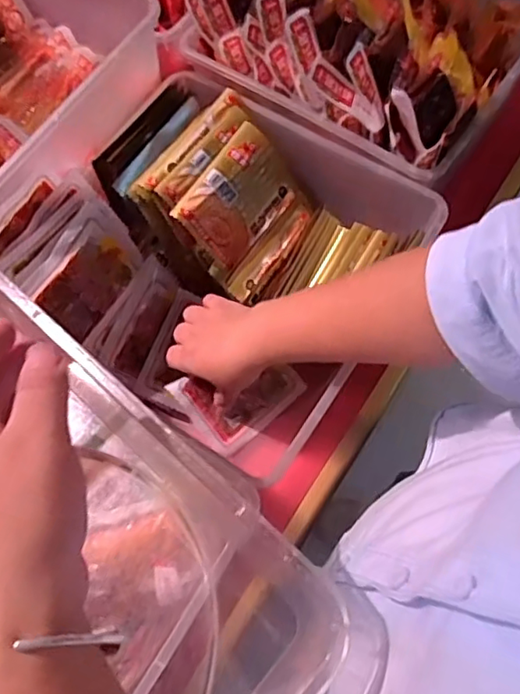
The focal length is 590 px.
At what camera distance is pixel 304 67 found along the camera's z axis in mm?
499

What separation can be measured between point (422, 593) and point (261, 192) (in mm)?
397

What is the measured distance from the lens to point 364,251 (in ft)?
1.68

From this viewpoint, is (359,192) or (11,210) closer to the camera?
(11,210)

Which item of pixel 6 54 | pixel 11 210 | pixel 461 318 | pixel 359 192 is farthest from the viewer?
pixel 6 54

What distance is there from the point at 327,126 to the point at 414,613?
1.381 feet

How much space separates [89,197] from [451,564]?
15.94 inches

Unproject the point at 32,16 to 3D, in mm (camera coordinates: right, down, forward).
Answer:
(-232, -338, 603)

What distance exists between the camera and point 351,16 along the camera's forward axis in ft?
1.61

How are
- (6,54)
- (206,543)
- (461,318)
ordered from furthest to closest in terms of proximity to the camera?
(6,54) → (206,543) → (461,318)

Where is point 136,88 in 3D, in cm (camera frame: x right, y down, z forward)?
(-11.4, -24.2, 54.9)

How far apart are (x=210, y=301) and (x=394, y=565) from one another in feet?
1.01

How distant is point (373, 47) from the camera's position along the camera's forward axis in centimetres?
48.1

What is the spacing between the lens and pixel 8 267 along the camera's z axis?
46.9cm

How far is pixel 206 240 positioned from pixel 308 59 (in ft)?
0.58

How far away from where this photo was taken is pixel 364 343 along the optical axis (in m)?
0.39

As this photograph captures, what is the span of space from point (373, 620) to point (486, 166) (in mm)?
689

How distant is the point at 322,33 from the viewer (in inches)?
18.84

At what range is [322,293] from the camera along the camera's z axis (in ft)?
1.27

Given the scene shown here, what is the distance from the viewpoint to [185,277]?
60.3 centimetres

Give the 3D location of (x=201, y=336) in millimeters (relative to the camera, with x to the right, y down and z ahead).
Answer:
(-49, -9, 498)

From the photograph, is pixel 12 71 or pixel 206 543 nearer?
pixel 206 543

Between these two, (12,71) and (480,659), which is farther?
(12,71)
